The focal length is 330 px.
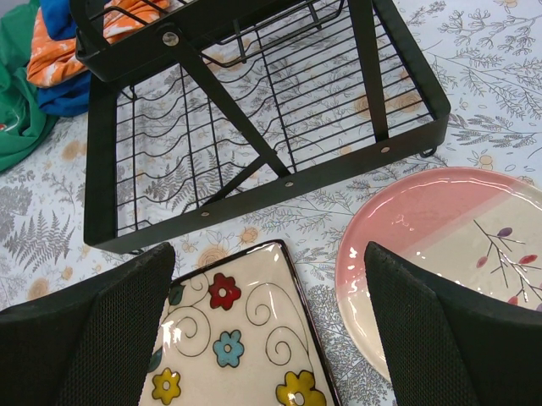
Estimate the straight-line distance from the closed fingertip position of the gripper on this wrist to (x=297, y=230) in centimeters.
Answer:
22.0

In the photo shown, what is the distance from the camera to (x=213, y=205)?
1.110ft

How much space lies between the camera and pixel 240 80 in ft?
1.55

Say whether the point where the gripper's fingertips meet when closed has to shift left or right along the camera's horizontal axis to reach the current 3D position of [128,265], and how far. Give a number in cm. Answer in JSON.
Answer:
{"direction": "left", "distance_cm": 4.6}

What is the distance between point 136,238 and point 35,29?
54.3cm

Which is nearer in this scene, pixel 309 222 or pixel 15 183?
pixel 309 222

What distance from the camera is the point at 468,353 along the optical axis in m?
0.07

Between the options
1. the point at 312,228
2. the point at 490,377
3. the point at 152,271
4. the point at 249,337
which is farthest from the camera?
the point at 312,228

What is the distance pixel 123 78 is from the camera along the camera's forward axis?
0.53 meters

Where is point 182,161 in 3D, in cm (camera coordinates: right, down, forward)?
(-12.2, -6.2, 45.7)

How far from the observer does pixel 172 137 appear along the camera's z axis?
47.7 cm

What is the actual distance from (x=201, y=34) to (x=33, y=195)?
540mm

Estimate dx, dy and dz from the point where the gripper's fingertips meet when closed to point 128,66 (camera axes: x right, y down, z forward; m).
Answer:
(-0.078, -0.097, 0.033)

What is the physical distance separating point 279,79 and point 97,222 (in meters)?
0.30

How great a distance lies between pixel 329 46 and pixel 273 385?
1.340ft

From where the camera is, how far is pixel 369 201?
1.101 ft

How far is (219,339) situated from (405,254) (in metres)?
0.21

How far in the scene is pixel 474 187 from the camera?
307 millimetres

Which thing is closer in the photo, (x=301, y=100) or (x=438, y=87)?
(x=438, y=87)

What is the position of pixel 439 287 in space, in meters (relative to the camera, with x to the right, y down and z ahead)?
(0.047, 0.022, 0.091)

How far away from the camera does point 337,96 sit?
407 millimetres

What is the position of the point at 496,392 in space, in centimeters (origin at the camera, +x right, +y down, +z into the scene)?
(4.4, 3.6, 6.4)

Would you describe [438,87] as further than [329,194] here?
No

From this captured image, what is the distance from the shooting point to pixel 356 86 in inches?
15.85

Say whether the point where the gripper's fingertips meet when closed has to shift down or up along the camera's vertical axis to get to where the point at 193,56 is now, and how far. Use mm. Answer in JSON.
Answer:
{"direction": "up", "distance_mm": 102}

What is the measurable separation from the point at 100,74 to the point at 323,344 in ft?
0.93

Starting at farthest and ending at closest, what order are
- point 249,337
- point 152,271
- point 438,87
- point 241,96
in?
point 241,96
point 249,337
point 438,87
point 152,271
